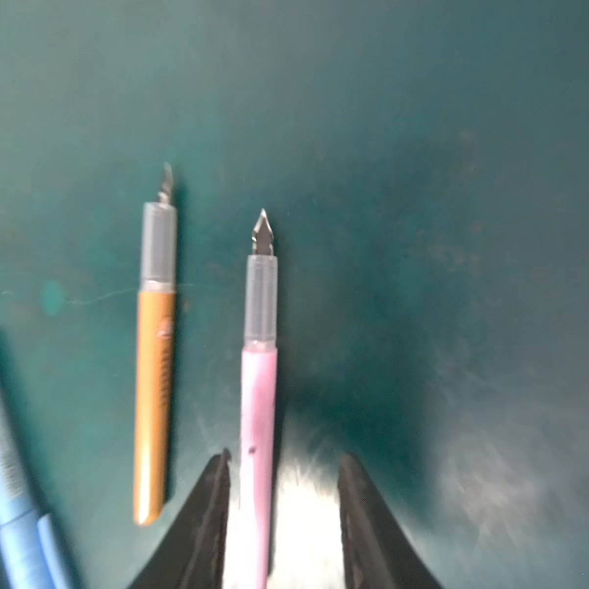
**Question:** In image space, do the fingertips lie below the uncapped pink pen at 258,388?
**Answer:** Yes.

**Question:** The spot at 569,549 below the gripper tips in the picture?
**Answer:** Yes.

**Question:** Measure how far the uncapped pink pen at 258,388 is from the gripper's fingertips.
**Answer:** 2.5 cm.

